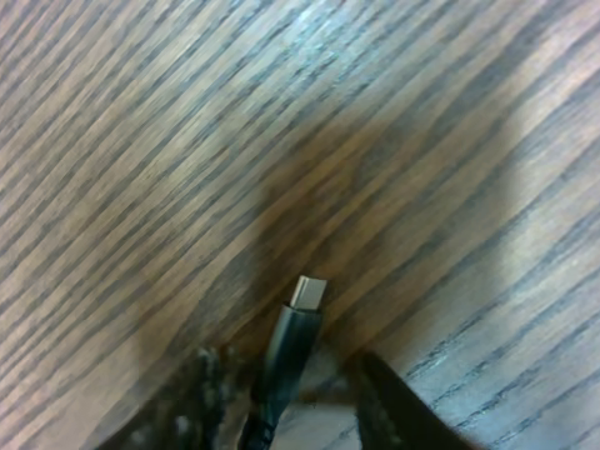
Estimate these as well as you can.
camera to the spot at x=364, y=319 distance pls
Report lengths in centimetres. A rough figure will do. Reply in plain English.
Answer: The distance from the camera to the spot at x=364, y=319 is 10 cm.
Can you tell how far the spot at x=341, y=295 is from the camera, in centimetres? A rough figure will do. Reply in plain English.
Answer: Judging by eye, the spot at x=341, y=295 is 10 cm from the camera.
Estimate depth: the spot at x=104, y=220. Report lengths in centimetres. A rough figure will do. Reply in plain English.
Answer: The spot at x=104, y=220 appears at a camera distance of 10 cm.
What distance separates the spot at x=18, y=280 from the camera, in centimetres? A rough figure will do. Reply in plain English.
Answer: The depth of the spot at x=18, y=280 is 10 cm.
